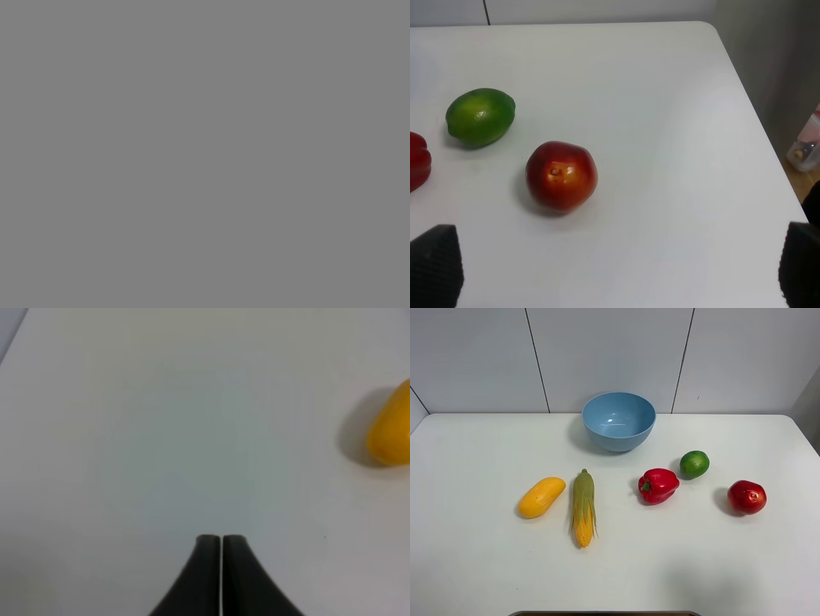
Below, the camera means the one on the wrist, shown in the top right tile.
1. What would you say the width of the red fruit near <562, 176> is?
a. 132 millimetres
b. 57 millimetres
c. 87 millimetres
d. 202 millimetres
c.
